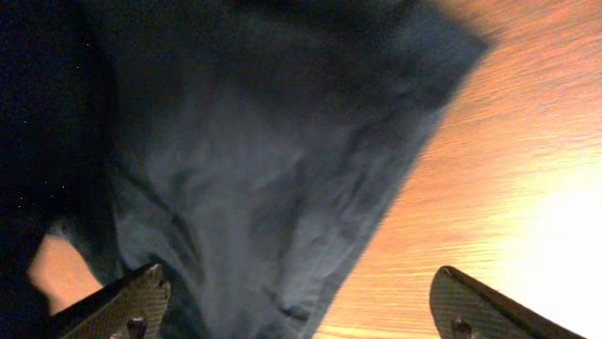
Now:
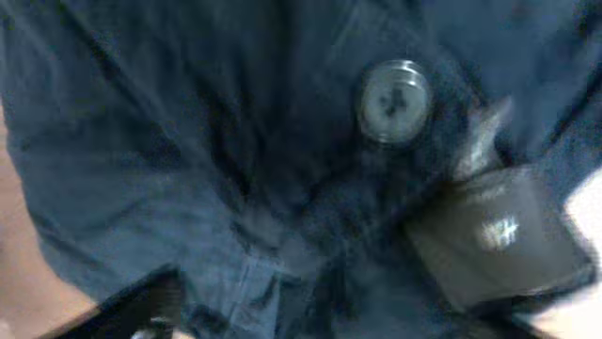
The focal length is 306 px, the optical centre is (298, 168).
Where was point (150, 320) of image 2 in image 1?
on the gripper
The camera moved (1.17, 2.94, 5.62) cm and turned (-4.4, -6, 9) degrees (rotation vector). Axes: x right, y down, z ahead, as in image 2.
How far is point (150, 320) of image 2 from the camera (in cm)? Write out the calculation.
In image 1: it moves with the camera, so can't triangulate
Estimated depth ≈ 7.5 cm
